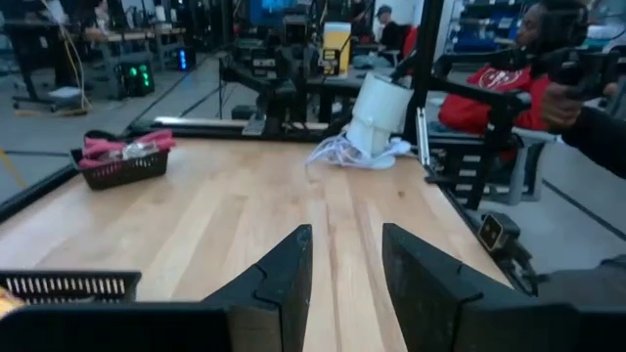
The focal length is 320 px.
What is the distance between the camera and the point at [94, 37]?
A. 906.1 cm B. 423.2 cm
B. 423.2 cm
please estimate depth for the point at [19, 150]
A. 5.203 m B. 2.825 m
B. 2.825 m
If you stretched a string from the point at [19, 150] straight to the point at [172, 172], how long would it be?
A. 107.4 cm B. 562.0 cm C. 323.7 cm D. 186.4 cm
C. 323.7 cm
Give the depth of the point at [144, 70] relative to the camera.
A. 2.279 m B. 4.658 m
B. 4.658 m
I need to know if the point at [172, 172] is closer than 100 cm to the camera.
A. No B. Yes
B. Yes
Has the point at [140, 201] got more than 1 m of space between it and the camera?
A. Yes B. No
B. No
